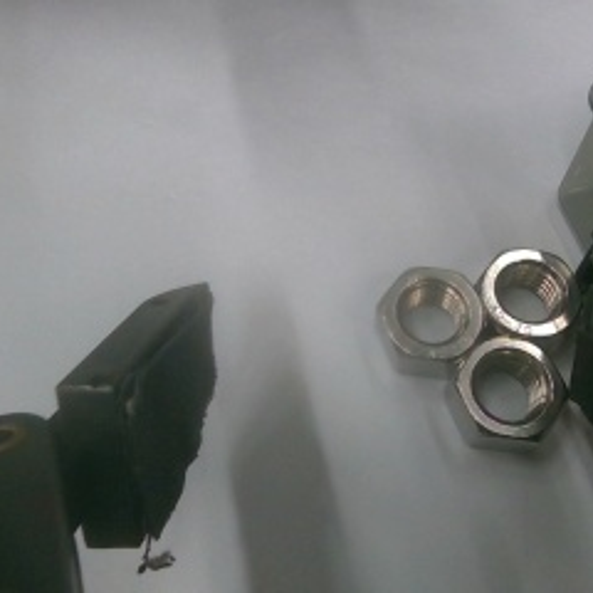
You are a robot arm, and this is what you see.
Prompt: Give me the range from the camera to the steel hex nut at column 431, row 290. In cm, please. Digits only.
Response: 11.9

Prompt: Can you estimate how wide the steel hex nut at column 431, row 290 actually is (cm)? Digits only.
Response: 2.1

